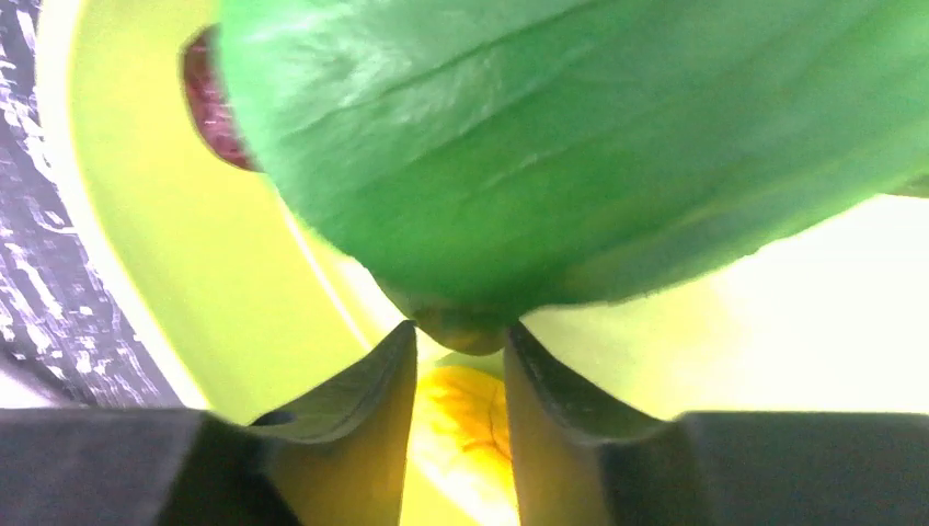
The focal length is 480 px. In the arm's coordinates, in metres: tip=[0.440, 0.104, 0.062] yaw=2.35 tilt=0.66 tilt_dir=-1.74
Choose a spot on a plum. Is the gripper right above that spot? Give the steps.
Plum: pixel (209, 99)
Going straight down, the gripper lands at: (459, 328)
Offset right in the picture ≈ -0.068 m
Offset up in the picture ≈ 0.068 m
Picture right, in the arm's axes = (cos(yaw), sin(yaw)) = (cos(2.35), sin(2.35)) = (-0.703, 0.711)
Picture up, in the arm's axes = (-sin(yaw), cos(yaw)) = (-0.711, -0.703)
Move = offset right × picture right + offset up × picture up = -0.068 × (-0.703, 0.711) + 0.068 × (-0.711, -0.703) = (-0.001, -0.096) m
Target = tip + move = (0.440, 0.104) + (-0.001, -0.096) = (0.439, 0.008) m
Length of the move = √((-0.001)² + (-0.096)²) = 0.096 m
Lined up (within 0.02 m)? 0.096 ≥ 0.02, so no
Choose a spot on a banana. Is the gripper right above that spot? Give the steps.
Banana: pixel (460, 438)
Going straight down, the gripper lands at: (459, 328)
Offset right in the picture ≈ 0.002 m
Offset up in the picture ≈ -0.041 m
Picture right, in the arm's axes = (cos(yaw), sin(yaw)) = (cos(2.35), sin(2.35)) = (-0.703, 0.711)
Picture up, in the arm's axes = (-sin(yaw), cos(yaw)) = (-0.711, -0.703)
Move = offset right × picture right + offset up × picture up = 0.002 × (-0.703, 0.711) + (-0.041) × (-0.711, -0.703) = (0.028, 0.030) m
Target = tip + move = (0.440, 0.104) + (0.028, 0.030) = (0.468, 0.134) m
Length of the move = √(0.028² + 0.030²) = 0.041 m
Lined up (within 0.02 m)? 0.041 ≥ 0.02, so no
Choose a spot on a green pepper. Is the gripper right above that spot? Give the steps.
Green pepper: pixel (570, 153)
Going straight down, the gripper lands at: (459, 328)
Offset right in the picture ≈ 0.041 m
Offset up in the picture ≈ 0.062 m
Picture right, in the arm's axes = (cos(yaw), sin(yaw)) = (cos(2.35), sin(2.35)) = (-0.703, 0.711)
Picture up, in the arm's axes = (-sin(yaw), cos(yaw)) = (-0.711, -0.703)
Move = offset right × picture right + offset up × picture up = 0.041 × (-0.703, 0.711) + 0.062 × (-0.711, -0.703) = (-0.073, -0.014) m
Target = tip + move = (0.440, 0.104) + (-0.073, -0.014) = (0.367, 0.090) m
Length of the move = √((-0.073)² + (-0.014)²) = 0.074 m
Lined up (within 0.02 m)? 0.074 ≥ 0.02, so no
